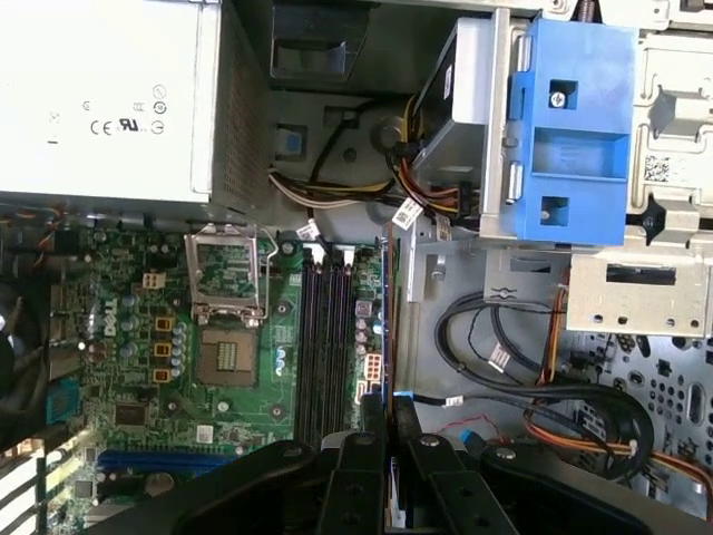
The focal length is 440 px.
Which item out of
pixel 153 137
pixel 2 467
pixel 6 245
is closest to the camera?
pixel 153 137

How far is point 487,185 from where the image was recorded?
0.167 m

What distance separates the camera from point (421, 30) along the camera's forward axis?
19.0cm

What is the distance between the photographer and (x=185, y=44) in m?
0.167

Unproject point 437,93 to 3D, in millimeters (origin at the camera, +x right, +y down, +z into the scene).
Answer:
(37, -84, 204)

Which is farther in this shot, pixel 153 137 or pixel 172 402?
pixel 172 402

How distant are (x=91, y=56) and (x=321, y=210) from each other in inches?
6.92

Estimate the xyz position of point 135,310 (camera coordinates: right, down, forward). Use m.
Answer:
(-0.158, 0.027, 0.311)

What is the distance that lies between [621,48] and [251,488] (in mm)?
190

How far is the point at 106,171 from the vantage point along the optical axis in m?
0.168

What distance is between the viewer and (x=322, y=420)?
1.035 feet

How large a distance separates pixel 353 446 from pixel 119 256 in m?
0.264

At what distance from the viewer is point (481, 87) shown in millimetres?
170

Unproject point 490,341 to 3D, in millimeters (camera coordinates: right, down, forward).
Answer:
(100, 52, 331)

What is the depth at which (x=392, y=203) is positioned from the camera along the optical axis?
0.311 metres

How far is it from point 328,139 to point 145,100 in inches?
6.56

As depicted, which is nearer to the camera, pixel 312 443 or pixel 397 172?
pixel 397 172

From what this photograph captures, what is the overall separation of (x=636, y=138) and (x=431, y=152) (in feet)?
0.291

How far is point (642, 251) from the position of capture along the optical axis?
0.575 feet

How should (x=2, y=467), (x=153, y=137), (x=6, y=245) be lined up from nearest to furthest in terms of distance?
(x=153, y=137) → (x=6, y=245) → (x=2, y=467)

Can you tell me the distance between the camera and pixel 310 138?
319 mm

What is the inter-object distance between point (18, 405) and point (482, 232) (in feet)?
0.857

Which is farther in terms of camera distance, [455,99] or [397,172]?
[397,172]
